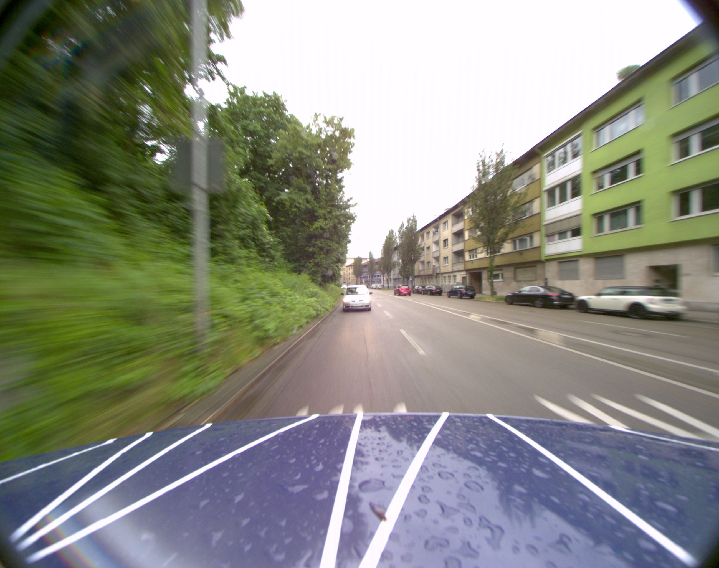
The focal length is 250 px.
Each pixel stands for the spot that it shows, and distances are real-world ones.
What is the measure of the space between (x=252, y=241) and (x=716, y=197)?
23014 mm

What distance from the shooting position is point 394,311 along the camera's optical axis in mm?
15404

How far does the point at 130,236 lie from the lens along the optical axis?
6.28m

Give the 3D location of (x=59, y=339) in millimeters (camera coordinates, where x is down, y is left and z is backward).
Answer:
(485, 2752, -2305)

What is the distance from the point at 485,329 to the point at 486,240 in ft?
52.7

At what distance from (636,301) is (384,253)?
68.3 m

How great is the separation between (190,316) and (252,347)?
4.68 feet

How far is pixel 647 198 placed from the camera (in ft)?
45.3

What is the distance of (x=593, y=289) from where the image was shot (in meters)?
17.3

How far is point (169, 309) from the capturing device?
152 inches

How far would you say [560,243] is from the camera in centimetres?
1960

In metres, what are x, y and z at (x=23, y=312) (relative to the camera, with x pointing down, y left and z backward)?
(0.23, 2.94, -2.20)

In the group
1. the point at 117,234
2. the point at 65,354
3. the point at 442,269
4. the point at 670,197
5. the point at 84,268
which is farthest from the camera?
the point at 442,269

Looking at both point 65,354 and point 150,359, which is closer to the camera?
point 65,354

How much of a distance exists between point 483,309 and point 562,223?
10.4m

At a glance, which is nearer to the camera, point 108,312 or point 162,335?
point 108,312

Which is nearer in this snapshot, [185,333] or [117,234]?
[185,333]

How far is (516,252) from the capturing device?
24834 millimetres

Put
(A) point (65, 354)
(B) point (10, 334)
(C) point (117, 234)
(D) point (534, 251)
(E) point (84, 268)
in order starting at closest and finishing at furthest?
(B) point (10, 334) < (A) point (65, 354) < (E) point (84, 268) < (C) point (117, 234) < (D) point (534, 251)

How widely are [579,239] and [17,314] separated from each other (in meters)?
24.7

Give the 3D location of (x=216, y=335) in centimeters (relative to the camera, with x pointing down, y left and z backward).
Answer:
(87, 260, -453)

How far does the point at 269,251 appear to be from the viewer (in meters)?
16.3

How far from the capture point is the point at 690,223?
1207 cm
